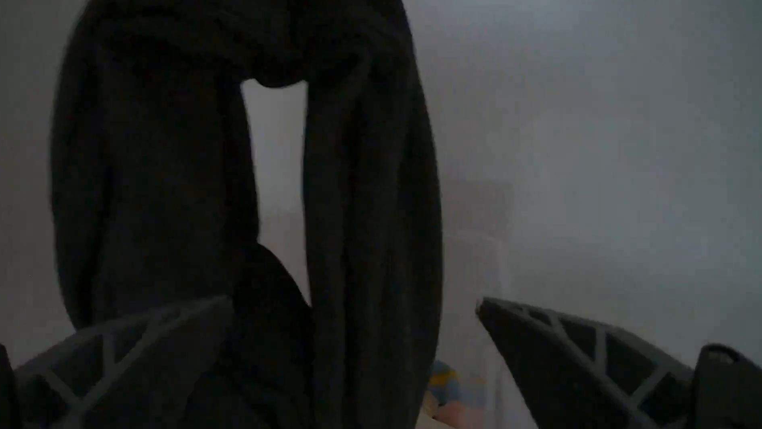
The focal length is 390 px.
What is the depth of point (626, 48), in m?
0.464
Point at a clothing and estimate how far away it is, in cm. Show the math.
Pixel: (297, 428)
Opposite edges: (56, 249), (440, 213)
Size in pixels = sqrt((440 - 56)**2 + (249 - 213)**2) = 386 px
Real size ~ 14.1 cm
Distance = focal length * real size / size in pixels = 390 * 14.1 / 386 = 14.2 cm
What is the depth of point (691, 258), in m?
0.498
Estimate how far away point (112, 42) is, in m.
0.104
